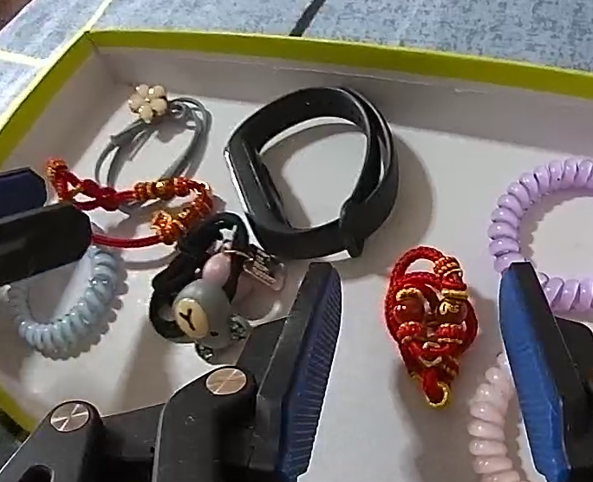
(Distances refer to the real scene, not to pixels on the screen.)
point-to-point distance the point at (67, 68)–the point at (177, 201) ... 9.7 cm.
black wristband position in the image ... (316, 172)
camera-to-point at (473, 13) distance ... 20.1 cm.
